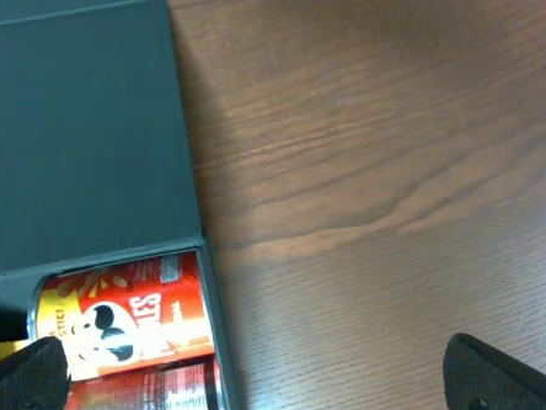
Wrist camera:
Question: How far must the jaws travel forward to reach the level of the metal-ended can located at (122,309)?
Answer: In the gripper's forward direction, the gap from the tips to the metal-ended can located at (122,309) measures 4.4 inches.

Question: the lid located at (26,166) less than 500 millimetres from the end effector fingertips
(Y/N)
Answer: Y

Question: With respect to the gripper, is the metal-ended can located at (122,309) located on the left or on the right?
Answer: To reach the metal-ended can located at (122,309), the hand has to go left.

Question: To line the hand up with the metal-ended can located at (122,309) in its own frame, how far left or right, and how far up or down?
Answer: The sideways and vertical offset from the gripper's axis to the metal-ended can located at (122,309) is 2.8 inches to the left and 2.7 inches down.

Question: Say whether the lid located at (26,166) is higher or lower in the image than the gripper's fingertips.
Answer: In the image, the lid located at (26,166) appears higher than the gripper's fingertips.

